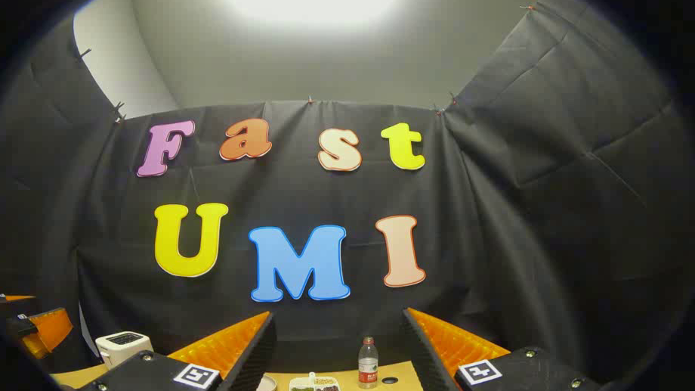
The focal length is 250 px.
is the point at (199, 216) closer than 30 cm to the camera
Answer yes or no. No.
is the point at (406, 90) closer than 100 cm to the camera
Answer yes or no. No.
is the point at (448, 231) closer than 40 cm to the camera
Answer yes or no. No.
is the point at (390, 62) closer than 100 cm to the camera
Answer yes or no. No.
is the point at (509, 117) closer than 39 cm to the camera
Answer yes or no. No.
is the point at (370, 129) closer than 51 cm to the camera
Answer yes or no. No.
